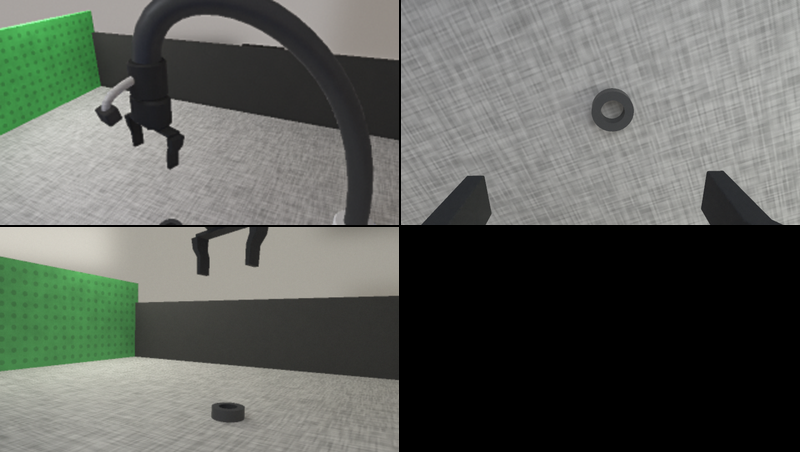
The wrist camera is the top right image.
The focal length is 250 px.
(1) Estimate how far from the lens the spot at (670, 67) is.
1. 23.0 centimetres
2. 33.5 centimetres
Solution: 2.
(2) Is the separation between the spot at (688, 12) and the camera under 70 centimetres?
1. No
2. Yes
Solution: 2.
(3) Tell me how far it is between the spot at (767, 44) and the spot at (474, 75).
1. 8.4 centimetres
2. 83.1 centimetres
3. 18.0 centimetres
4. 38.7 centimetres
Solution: 4.
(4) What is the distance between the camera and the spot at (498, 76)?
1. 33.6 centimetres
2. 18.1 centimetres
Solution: 1.
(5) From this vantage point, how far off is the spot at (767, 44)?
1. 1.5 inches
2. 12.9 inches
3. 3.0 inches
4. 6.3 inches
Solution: 2.
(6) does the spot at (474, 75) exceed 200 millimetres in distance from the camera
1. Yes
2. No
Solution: 1.
